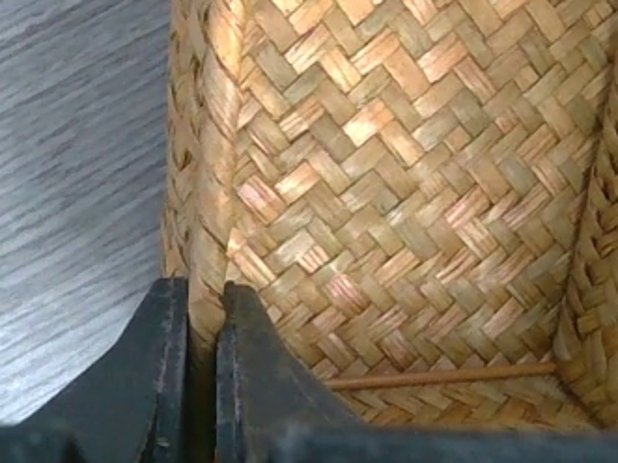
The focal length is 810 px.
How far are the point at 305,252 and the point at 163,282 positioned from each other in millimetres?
50

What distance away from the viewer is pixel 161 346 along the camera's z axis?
4.13 inches

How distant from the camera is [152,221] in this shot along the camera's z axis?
0.566 ft

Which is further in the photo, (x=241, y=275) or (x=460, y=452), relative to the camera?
(x=241, y=275)

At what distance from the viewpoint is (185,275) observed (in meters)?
0.134

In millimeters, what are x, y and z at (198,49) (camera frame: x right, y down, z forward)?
(-17, -28, 120)

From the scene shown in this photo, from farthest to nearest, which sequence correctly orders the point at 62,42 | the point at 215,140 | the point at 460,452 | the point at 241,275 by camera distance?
the point at 241,275, the point at 62,42, the point at 215,140, the point at 460,452

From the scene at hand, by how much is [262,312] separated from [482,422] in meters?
0.087

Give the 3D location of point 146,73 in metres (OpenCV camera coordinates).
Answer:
(-0.034, -0.032, 0.161)

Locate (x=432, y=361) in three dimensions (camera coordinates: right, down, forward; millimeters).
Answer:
(29, 31, 201)

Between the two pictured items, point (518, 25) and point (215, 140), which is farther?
point (518, 25)

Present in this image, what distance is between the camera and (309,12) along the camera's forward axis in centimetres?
16.3

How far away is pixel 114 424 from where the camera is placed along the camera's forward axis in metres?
0.079

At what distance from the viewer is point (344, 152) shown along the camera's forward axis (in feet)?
0.578

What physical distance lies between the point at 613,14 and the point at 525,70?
23 millimetres

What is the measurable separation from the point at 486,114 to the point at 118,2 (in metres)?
0.084

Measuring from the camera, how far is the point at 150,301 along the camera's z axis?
0.126m

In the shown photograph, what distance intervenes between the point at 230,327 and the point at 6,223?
7.3 cm

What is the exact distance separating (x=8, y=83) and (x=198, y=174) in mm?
61

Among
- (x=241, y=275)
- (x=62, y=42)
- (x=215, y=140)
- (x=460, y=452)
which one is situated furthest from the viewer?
(x=241, y=275)

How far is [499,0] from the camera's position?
0.175 metres

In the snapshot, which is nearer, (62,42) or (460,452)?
(460,452)

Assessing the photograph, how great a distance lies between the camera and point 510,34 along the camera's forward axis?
0.179 metres
